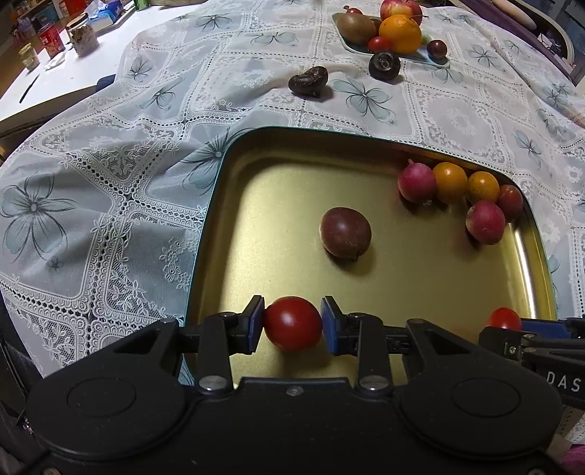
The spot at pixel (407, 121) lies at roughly 27.4 centimetres from the camera.
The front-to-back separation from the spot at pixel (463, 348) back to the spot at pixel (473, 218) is 13.9 centimetres.
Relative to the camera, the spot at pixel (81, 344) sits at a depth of 12.2 centimetres.
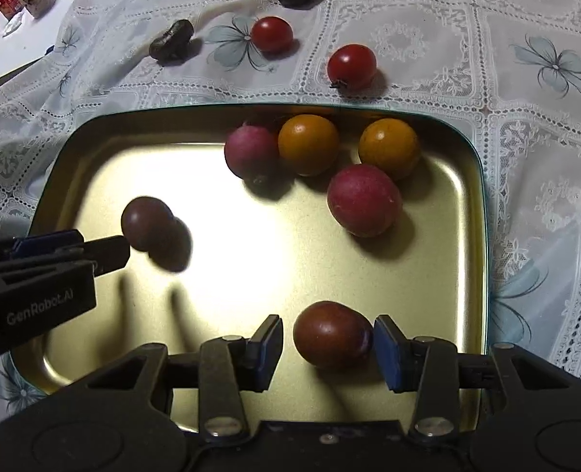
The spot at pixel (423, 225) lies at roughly 20.9 centimetres from the camera.
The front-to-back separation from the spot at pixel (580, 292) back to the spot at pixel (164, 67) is 13.9 centimetres.
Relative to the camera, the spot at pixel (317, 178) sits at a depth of 23.3 centimetres.
